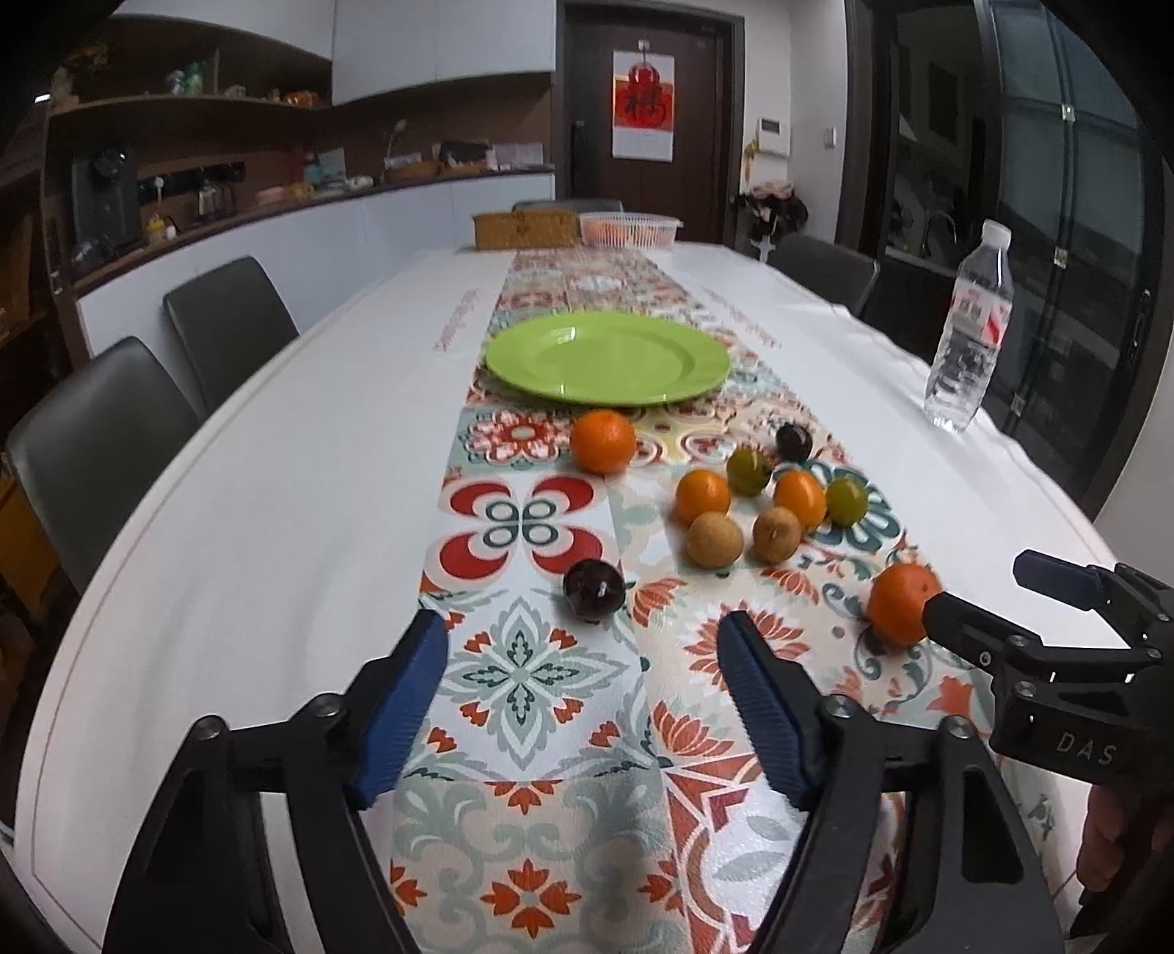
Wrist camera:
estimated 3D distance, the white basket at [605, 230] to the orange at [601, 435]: 93.6 centimeters
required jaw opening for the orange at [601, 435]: 3.9 centimeters
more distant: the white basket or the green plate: the white basket
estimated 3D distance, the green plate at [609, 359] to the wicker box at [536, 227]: 77.9 centimeters
